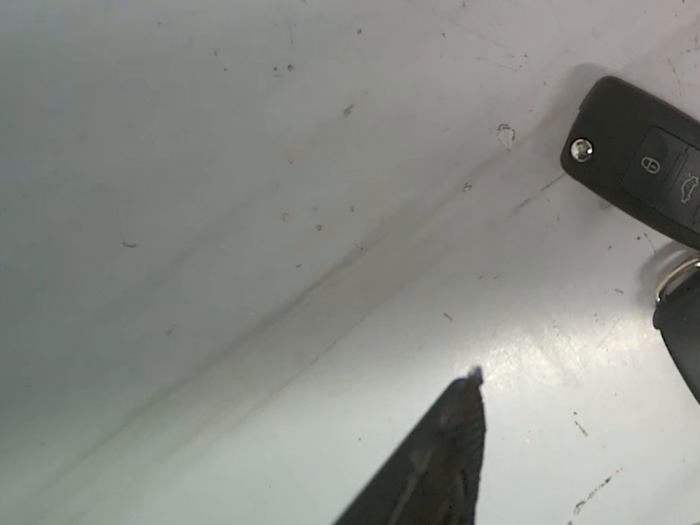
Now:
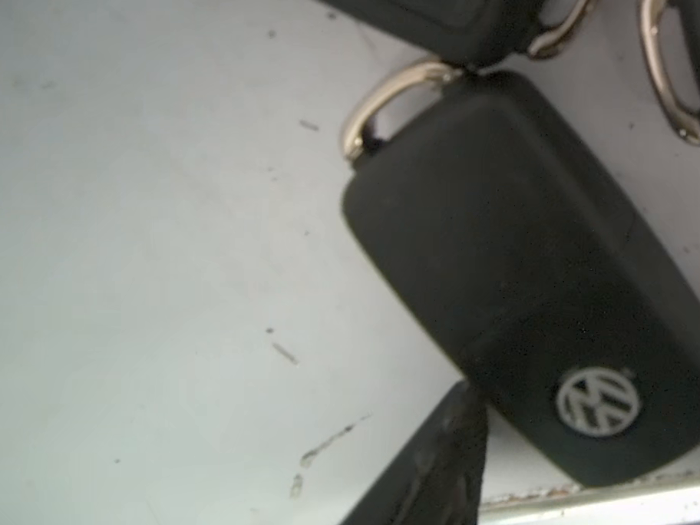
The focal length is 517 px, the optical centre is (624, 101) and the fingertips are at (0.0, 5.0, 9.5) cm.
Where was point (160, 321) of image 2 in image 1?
[515, 412]
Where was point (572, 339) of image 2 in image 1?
out of view
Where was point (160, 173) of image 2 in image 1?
[538, 320]
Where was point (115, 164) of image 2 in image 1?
[517, 316]
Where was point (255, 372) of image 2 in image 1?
[562, 444]
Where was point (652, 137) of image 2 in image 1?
out of view
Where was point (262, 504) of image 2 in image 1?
out of view
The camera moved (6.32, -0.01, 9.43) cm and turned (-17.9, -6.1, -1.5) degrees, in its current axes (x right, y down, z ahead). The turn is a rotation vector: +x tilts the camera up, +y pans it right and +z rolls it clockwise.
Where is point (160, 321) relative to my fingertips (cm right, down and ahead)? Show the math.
Match in image 1: (515, 412)
Lens distortion: small
With the camera's turn undone = (515, 412) rotated by (17.9, 6.1, 1.5) degrees = (576, 217)
Shift in x = 576 - 160 = 416 px
Pixels from centre = 576 - 624 = -48 px
Depth = (focal length * move right - pixels from centre * move ahead) / shift = (517 * 6.32 - (-48) * 9.43) / 416 = (3267.44 - (-452.64)) / 416 = 3720.08 / 416 = 8.9 cm
Right of the camera: about -8.1 cm
Down from the camera: about 3.6 cm
Offset = (right, down, depth) - fingertips = (-8.1, 3.6, 8.9) - (0.0, 5.0, 9.5) = (-8.1, -1.4, -0.6) cm
Between the fingers? no
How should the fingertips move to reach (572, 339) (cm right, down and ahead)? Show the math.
Match in image 1: out of view, so can't triangulate
Depth: about 7.0 cm
Right of the camera: about -0.7 cm
Down from the camera: about 3.0 cm
Offset = (right, down, depth) - fingertips = (-0.7, 3.0, 7.0) - (0.0, 5.0, 9.5) = (-0.7, -2.0, -2.5) cm
Between the fingers? no
